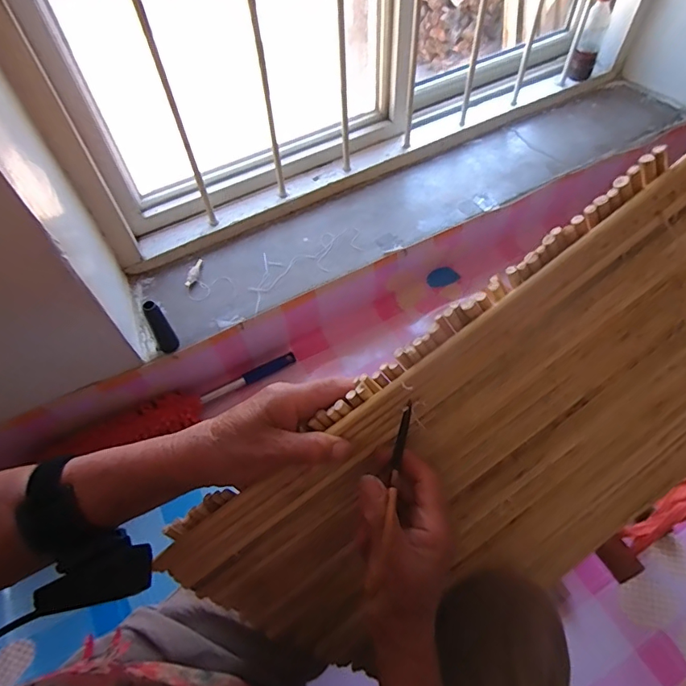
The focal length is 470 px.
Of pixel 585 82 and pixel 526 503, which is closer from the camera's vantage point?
pixel 526 503

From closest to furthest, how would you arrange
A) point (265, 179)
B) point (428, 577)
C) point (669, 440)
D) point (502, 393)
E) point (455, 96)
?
point (428, 577)
point (502, 393)
point (669, 440)
point (265, 179)
point (455, 96)

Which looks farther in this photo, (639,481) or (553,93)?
(553,93)

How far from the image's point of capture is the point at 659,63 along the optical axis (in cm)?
115.8

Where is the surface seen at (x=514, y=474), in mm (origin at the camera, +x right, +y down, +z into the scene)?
(150, 115, 412)

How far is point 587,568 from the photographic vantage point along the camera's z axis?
774mm

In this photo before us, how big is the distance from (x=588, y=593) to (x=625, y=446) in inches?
17.18

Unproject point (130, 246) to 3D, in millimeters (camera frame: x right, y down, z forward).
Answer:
(-420, -190, 928)

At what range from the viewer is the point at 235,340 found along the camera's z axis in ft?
3.001

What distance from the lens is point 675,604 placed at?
2.367 ft

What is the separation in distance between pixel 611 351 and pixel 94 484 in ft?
1.239

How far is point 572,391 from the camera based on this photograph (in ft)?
1.218

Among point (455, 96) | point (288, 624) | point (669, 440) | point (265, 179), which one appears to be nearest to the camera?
point (288, 624)

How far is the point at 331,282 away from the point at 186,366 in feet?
1.072

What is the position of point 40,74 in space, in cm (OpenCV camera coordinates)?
(-43.1, -38.3, 67.1)

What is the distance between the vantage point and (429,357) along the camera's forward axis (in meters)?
0.303

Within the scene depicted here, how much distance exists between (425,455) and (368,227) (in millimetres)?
734

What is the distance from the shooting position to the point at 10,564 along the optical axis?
0.304 metres

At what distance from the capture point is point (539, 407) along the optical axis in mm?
368

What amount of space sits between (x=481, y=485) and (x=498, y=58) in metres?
1.086

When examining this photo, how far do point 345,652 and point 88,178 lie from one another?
0.796 metres

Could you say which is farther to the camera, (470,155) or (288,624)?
(470,155)

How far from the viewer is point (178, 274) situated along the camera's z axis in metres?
0.961
